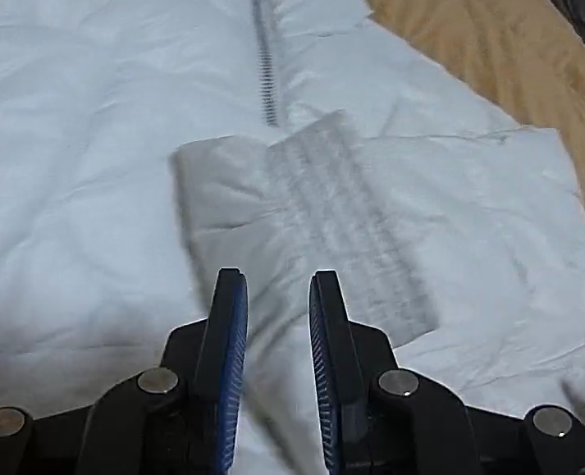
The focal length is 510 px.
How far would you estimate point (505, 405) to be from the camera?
0.27 metres

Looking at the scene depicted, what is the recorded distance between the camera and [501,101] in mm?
508

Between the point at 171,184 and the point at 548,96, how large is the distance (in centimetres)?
54.2

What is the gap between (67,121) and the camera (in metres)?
0.23

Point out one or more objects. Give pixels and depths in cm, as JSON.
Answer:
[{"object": "white padded jacket", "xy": [24, 128], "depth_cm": 20.9}]

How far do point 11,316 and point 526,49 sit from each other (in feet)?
2.33

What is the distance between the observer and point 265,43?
1.140 ft

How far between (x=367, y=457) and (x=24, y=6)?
287 mm

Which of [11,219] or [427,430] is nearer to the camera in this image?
[427,430]

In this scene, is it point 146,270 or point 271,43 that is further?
point 271,43

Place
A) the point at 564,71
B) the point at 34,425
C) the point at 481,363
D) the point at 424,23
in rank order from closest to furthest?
1. the point at 34,425
2. the point at 481,363
3. the point at 424,23
4. the point at 564,71

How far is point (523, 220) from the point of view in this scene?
329mm

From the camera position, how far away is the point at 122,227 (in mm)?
231

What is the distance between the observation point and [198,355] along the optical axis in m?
0.09

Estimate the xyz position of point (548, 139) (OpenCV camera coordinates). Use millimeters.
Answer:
(222, -76, 389)

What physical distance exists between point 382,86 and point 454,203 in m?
0.12

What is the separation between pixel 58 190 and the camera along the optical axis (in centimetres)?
21.9

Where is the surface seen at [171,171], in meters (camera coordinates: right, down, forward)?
(-0.064, -0.034, 0.258)
